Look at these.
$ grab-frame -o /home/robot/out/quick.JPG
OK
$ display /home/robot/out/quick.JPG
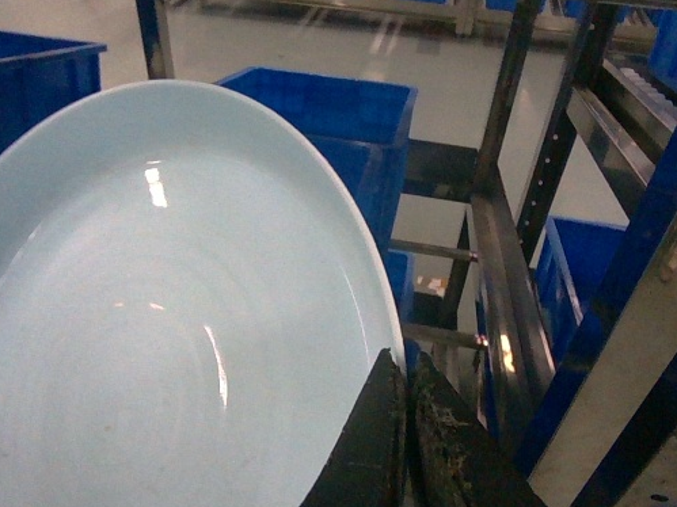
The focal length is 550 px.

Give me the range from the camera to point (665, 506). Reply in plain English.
Along the camera's viewing axis, point (665, 506) is 413 millimetres out.
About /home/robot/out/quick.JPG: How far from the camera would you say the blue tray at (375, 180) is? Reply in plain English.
Relative to the camera, the blue tray at (375, 180) sits at a depth of 564 millimetres.
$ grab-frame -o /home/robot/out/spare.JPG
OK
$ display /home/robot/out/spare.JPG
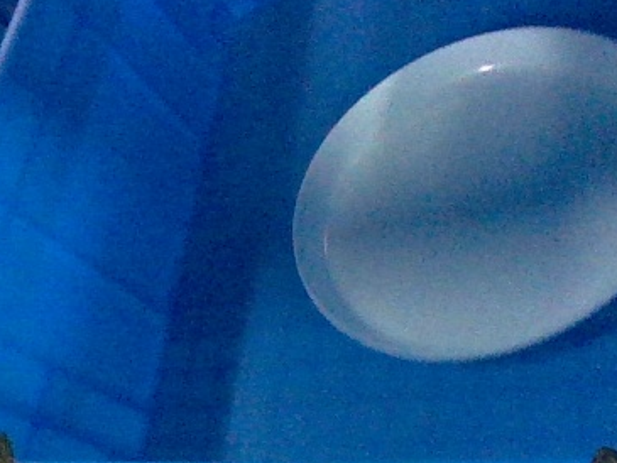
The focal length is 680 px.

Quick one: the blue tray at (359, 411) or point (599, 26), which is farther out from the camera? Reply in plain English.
Of point (599, 26) and the blue tray at (359, 411), the more remote from the camera is point (599, 26).
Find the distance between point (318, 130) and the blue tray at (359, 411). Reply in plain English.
The direct distance between point (318, 130) and the blue tray at (359, 411) works out to 198 millimetres.
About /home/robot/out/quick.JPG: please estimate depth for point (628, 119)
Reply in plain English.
The scene depth at point (628, 119) is 749 millimetres.
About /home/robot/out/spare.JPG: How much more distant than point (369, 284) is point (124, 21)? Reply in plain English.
The distance from the camera to point (124, 21) minus the distance to point (369, 284) comes out to 72 millimetres.
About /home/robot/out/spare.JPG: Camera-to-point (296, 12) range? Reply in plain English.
Point (296, 12) appears at a camera distance of 527 millimetres.
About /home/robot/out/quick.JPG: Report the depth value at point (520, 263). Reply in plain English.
Seen from the camera, point (520, 263) lies at a depth of 743 millimetres.
